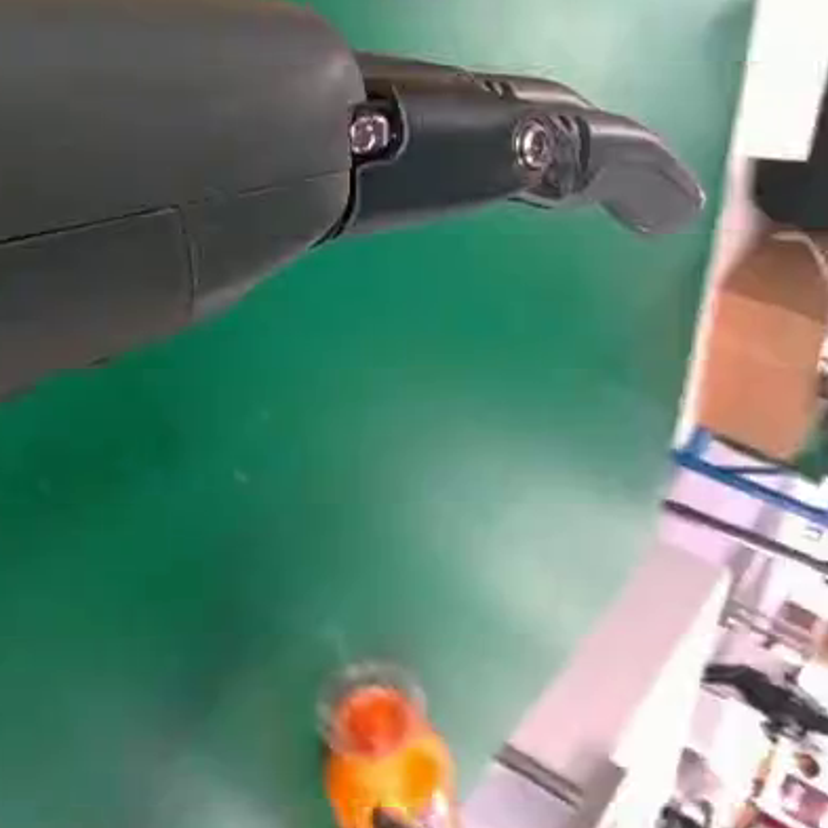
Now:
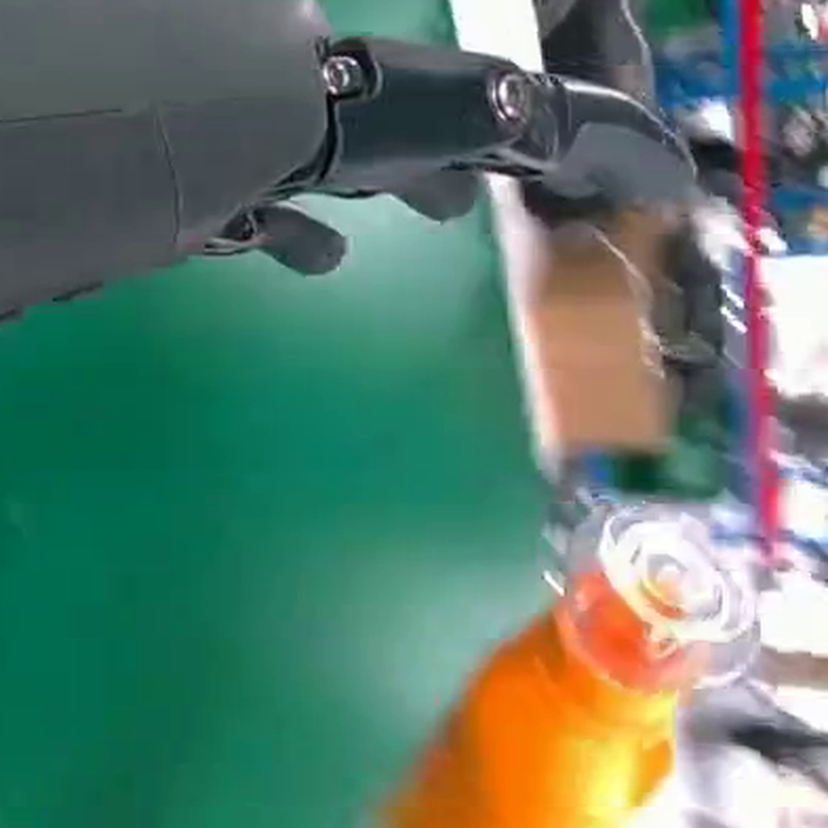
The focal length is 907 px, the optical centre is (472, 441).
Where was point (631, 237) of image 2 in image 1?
out of view
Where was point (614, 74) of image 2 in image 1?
out of view
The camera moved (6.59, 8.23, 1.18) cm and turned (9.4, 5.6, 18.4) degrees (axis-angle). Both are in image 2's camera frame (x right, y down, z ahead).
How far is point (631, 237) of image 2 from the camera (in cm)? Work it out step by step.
Match in image 1: out of view, so can't triangulate
Depth by eye: about 100.5 cm
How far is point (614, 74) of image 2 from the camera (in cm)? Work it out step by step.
Match in image 1: out of view, so can't triangulate
Depth by eye: about 86.6 cm
